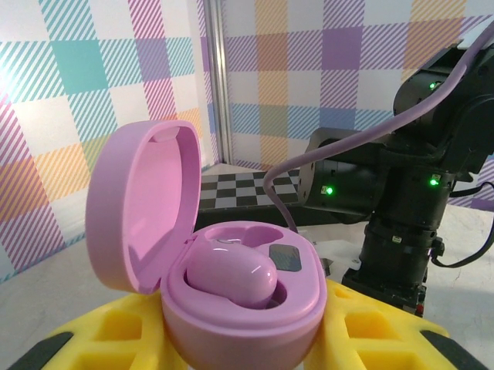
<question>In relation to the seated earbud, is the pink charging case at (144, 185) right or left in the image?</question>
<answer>left</answer>
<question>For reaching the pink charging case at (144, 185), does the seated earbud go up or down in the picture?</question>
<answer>up</answer>
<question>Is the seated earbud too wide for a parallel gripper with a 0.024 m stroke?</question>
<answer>No.</answer>
